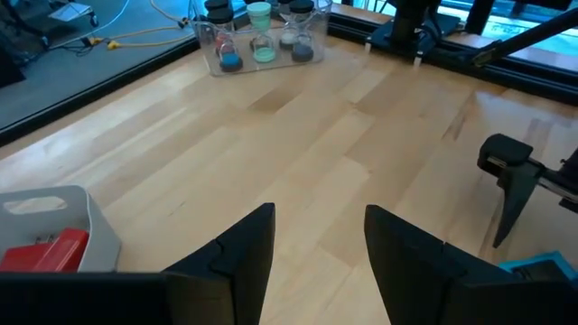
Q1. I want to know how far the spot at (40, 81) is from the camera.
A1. roughly 216.2 cm

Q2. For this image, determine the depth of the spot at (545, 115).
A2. roughly 44.7 cm

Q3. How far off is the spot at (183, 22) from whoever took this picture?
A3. roughly 276.9 cm

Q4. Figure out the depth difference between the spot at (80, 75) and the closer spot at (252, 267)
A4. roughly 212.9 cm

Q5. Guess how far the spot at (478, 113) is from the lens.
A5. roughly 45.7 cm

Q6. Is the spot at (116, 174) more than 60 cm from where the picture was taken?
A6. nope

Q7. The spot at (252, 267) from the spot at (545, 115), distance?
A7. roughly 56.0 cm

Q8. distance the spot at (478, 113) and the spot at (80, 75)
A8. roughly 264.9 cm

